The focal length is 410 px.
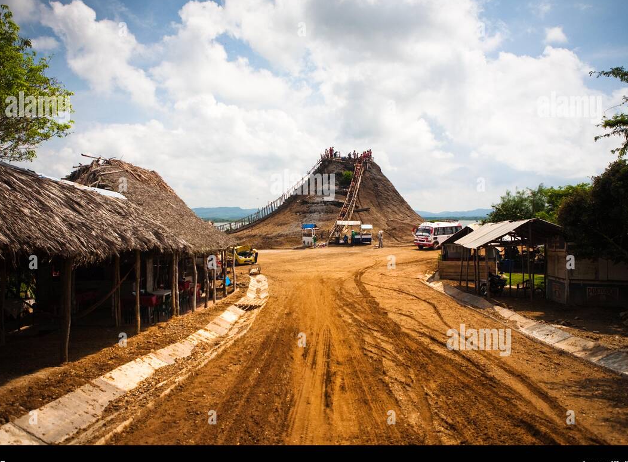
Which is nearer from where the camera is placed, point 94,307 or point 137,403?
point 137,403

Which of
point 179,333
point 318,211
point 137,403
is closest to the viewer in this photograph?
point 137,403

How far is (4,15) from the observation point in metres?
17.0

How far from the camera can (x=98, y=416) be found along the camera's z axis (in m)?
7.29

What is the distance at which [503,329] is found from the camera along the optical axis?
13696 millimetres

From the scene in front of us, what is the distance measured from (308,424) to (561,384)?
18.0 feet

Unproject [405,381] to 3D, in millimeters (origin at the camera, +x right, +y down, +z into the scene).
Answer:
(1904, 3153, 8868)

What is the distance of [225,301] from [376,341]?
30.6 ft

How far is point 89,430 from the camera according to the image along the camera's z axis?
6.80m

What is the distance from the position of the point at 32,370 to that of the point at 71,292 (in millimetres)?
6262

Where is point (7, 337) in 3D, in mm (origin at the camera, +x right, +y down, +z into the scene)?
(-8619, 2989, 11508)

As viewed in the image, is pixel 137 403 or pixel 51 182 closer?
pixel 137 403

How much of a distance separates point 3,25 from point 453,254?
26474mm

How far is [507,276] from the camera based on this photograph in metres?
26.1

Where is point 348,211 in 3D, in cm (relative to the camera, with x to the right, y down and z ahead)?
(509, -298, 6062)

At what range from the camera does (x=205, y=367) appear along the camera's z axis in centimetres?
997

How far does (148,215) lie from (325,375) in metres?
8.82

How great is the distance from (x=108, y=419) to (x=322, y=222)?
5146cm

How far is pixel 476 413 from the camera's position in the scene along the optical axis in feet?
23.7

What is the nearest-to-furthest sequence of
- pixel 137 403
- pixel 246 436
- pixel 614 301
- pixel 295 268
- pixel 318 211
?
1. pixel 246 436
2. pixel 137 403
3. pixel 614 301
4. pixel 295 268
5. pixel 318 211

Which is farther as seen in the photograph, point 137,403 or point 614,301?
point 614,301

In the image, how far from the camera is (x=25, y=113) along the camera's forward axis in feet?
59.2

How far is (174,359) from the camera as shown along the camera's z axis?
10739 mm
